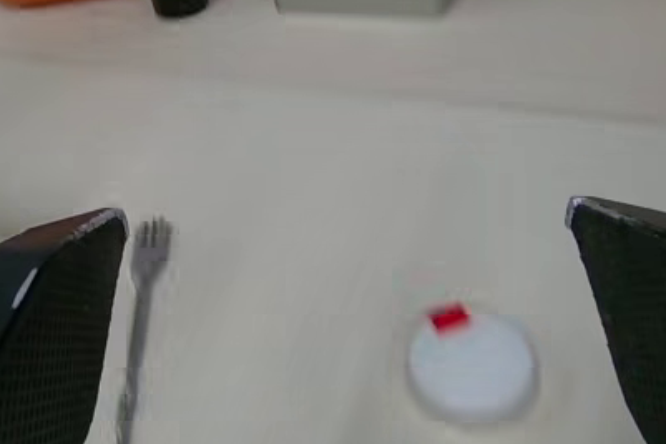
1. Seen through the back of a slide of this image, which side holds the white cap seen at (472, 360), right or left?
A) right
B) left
B
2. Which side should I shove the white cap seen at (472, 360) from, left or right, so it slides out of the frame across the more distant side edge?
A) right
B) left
A
